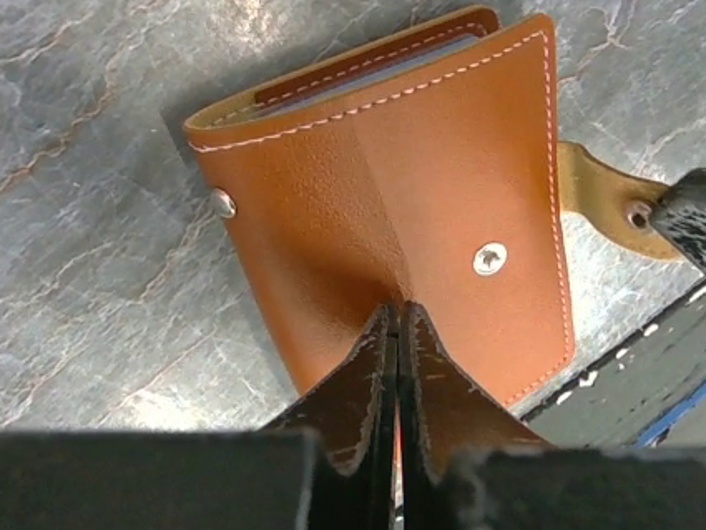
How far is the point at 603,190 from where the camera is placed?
5.81 inches

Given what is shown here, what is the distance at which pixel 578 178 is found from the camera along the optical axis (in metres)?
0.151

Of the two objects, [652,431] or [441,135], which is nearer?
[441,135]

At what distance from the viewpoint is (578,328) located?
218mm

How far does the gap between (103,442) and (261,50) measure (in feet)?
0.348

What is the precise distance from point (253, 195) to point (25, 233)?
0.043 m

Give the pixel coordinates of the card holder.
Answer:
(397, 193)

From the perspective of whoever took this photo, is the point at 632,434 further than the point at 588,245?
Yes

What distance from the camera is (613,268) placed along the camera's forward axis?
8.33 inches

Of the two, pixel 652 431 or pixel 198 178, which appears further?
pixel 652 431

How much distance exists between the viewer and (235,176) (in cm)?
12.1

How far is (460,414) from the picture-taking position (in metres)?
0.086

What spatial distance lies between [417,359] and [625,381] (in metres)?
0.170

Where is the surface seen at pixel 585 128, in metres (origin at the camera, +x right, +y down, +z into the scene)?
(0.065, -0.038, 0.177)

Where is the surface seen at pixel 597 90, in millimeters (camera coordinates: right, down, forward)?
(67, -48, 172)

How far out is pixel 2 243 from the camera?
0.408 feet

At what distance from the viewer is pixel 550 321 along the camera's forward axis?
0.173 meters

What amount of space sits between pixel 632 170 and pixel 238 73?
0.127 m
